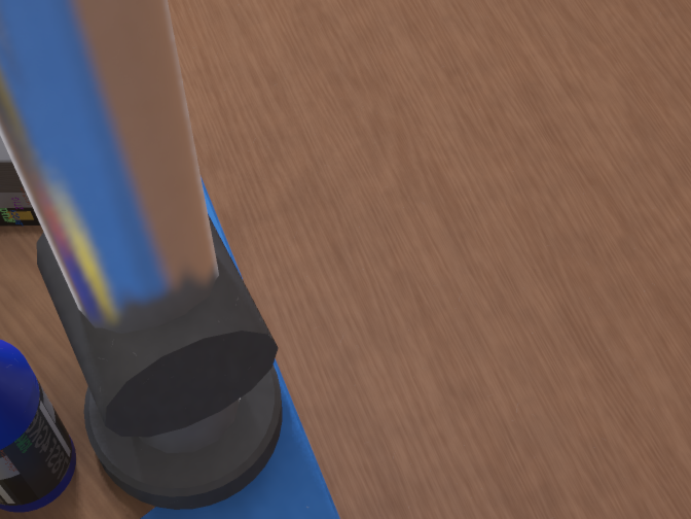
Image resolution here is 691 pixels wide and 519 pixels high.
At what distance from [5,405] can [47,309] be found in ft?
0.62

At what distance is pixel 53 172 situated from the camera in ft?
1.33

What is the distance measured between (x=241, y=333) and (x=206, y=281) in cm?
3.2

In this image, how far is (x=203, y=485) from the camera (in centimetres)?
66.6

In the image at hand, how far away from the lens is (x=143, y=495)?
677 mm

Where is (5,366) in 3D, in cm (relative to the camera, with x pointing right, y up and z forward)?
(-18.6, -5.8, 58.6)

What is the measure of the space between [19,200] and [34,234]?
36mm

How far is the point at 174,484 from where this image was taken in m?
0.67

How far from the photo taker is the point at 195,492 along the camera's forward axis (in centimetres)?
66.6

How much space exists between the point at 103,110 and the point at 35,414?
287 mm

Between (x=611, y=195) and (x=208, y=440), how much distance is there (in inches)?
48.84

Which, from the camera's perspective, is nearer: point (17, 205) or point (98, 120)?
point (98, 120)

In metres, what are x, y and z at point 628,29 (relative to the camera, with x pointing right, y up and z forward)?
(0.520, 0.421, 1.955)

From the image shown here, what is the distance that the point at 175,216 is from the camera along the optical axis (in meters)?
0.46

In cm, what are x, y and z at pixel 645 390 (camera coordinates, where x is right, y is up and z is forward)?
(44.9, -19.7, 159.8)

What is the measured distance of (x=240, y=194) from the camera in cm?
175.8

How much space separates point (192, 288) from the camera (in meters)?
0.52

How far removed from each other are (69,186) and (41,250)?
16.9cm

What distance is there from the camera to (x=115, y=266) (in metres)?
0.47
